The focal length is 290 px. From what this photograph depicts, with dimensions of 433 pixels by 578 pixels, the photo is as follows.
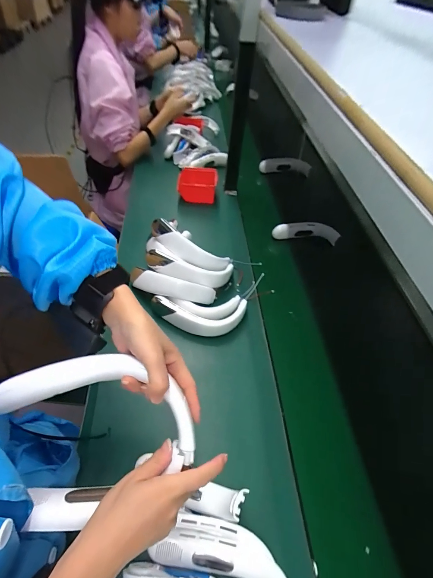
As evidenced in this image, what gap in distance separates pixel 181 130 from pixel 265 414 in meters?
1.168

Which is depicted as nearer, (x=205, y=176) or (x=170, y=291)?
(x=170, y=291)

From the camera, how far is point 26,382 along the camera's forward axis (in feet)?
0.888

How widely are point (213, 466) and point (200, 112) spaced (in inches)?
66.88

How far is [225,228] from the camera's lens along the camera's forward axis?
1046 mm

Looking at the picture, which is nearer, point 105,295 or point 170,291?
point 105,295

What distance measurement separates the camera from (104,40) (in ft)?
3.707

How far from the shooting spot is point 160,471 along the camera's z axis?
271mm

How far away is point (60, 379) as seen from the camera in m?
0.277

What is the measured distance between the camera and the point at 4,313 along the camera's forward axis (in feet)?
1.735

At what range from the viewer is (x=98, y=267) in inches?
12.35

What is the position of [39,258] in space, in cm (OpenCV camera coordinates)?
(-17.6, -2.7, 29.1)

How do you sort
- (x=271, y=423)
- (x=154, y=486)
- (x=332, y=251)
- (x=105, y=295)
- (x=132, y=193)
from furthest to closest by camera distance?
(x=132, y=193) → (x=332, y=251) → (x=271, y=423) → (x=105, y=295) → (x=154, y=486)

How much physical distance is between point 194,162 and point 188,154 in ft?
0.349

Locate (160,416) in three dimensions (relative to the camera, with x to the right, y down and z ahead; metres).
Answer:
(-0.115, 0.262, 0.554)

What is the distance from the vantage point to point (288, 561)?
0.404 meters

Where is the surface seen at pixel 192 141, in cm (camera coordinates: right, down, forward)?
(-10.4, -58.3, 132.6)

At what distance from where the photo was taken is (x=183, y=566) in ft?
1.181

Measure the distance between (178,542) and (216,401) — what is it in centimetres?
26.2

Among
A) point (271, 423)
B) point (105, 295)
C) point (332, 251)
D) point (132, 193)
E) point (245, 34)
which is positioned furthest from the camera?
point (132, 193)

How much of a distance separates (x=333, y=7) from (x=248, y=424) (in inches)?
38.61

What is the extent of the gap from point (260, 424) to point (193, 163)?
3.210ft

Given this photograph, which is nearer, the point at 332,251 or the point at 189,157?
the point at 332,251
